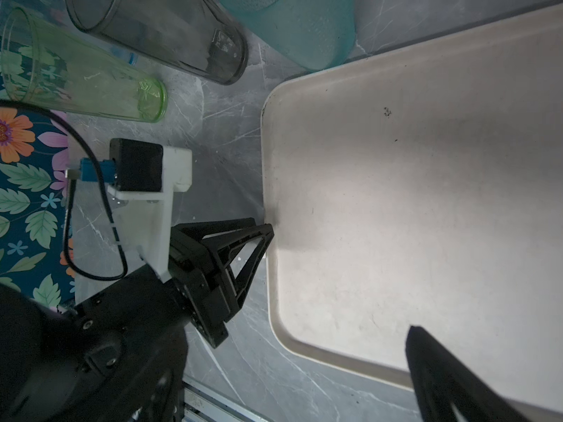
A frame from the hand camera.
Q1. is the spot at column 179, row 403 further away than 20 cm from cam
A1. yep

